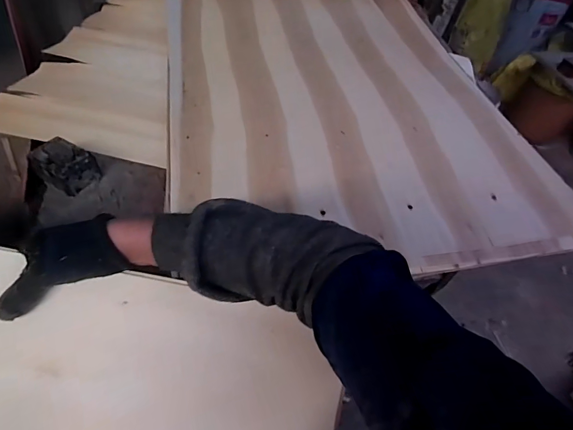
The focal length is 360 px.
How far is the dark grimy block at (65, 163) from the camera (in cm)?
73.3
